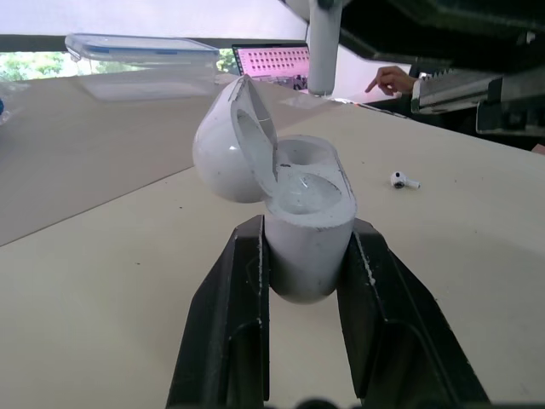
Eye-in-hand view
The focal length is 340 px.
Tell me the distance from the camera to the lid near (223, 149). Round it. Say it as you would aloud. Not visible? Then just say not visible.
six centimetres
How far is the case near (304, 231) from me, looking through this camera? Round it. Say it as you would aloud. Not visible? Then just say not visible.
seven centimetres
